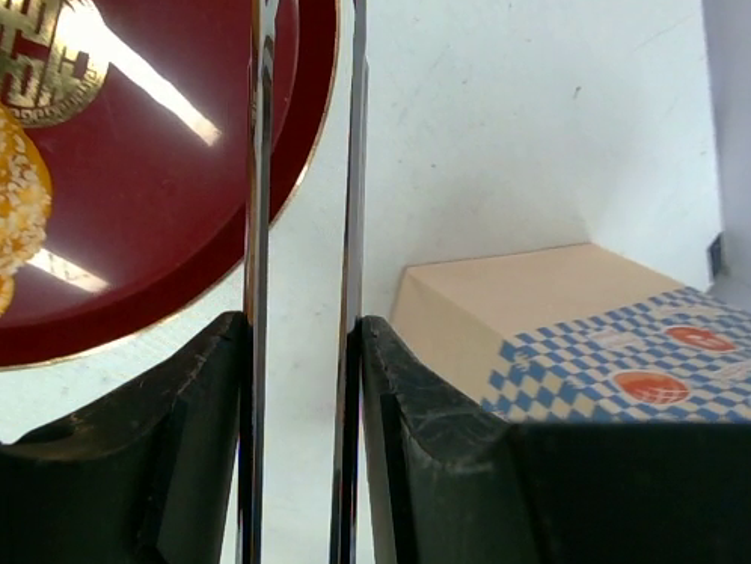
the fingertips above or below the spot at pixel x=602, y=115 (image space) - Below.
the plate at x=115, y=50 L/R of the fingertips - Left.
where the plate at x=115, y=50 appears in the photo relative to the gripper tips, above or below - Above.
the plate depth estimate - 27.4 centimetres.
